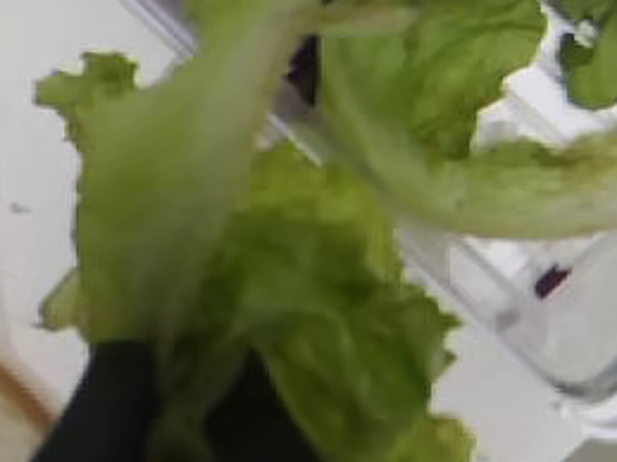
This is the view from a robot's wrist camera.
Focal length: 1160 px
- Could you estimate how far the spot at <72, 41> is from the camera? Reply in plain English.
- 27.4cm or so.
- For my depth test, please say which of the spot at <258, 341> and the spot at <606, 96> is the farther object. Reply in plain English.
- The spot at <606, 96>, I'd say.
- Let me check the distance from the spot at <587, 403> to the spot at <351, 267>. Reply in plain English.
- Approximately 13.1cm.
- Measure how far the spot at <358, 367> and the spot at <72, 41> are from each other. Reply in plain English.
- roughly 17.8cm
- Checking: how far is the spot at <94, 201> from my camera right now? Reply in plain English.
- Around 11.2cm.
